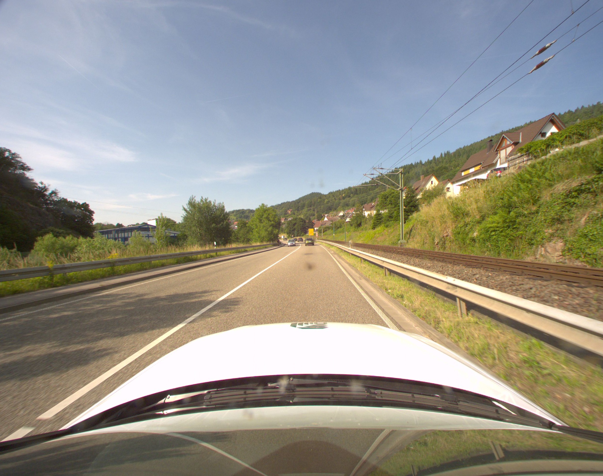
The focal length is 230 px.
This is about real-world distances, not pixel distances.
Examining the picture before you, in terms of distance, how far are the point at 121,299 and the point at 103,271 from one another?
4983 mm

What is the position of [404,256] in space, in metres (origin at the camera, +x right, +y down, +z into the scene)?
(4.58, 0.90, 10.50)

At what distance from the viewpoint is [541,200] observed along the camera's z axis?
373 inches

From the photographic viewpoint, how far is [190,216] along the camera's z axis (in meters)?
48.3

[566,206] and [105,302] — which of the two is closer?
[105,302]

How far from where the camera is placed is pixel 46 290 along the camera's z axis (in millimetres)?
6476

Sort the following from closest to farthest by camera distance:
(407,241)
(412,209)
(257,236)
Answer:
(407,241)
(412,209)
(257,236)

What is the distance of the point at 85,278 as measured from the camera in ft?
27.1

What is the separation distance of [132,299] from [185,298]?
1.37 metres

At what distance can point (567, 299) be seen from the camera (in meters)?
3.53

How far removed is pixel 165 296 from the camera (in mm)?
5901

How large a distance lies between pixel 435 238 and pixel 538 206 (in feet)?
24.8

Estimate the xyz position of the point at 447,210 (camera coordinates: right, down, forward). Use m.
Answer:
(9.82, -1.75, 15.61)

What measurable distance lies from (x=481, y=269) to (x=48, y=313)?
33.3 ft

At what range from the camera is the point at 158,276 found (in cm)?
945

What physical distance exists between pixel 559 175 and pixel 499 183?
400cm

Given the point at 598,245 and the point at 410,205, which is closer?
the point at 598,245

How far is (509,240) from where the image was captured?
1042cm

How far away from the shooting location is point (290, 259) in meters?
15.6

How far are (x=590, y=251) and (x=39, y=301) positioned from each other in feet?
52.5

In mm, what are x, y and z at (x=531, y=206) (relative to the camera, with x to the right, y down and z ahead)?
(9842, -1296, 9827)

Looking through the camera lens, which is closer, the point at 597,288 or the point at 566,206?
the point at 597,288

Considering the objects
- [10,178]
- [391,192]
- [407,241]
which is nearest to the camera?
[407,241]
